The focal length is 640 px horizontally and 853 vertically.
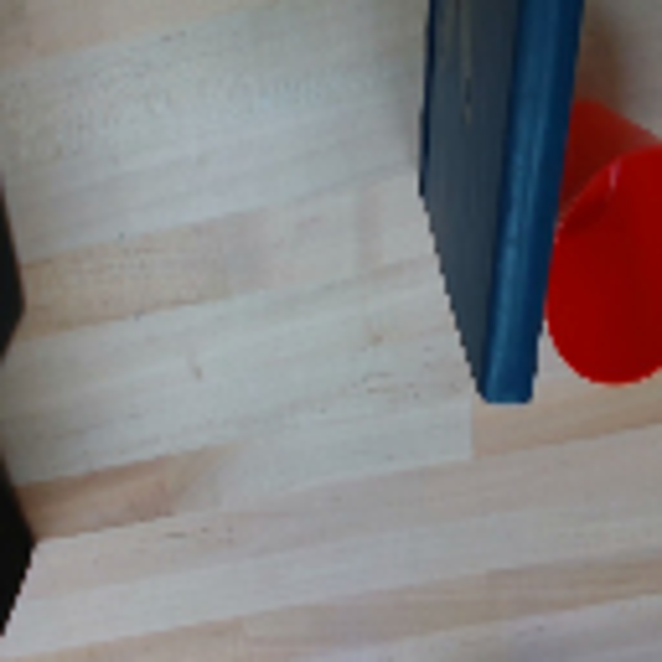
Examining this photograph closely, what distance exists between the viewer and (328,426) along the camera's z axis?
0.37 m

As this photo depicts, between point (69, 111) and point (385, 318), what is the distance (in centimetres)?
17.4

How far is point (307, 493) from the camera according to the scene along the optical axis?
1.263 feet

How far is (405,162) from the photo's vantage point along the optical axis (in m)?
0.32

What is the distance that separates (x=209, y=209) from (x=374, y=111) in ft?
0.30

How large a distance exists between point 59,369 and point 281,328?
12.4 cm

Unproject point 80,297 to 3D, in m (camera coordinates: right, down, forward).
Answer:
(-0.132, -0.013, 0.338)

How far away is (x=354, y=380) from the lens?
0.36 m

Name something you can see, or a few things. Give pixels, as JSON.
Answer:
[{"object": "red cup", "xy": [607, 245]}, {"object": "book", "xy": [499, 183]}]

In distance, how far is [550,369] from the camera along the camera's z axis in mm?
357

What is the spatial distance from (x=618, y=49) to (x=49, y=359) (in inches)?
12.41

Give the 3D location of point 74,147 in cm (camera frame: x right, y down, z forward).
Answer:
(-12.3, -6.5, 30.9)

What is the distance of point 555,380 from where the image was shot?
1.176ft

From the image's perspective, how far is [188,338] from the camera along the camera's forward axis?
0.35m

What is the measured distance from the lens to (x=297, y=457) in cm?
37.6
